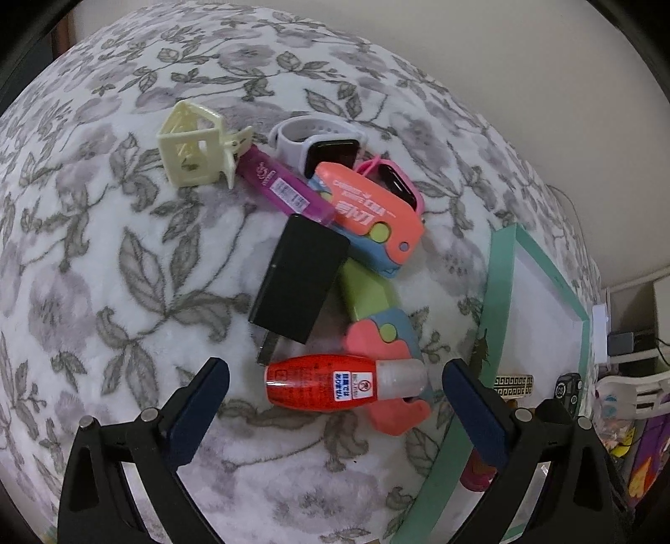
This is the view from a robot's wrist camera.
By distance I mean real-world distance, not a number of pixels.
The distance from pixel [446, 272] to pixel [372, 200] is 9 centimeters.
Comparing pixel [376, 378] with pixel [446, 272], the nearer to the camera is pixel [376, 378].
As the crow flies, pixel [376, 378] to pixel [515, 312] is 18 centimeters.
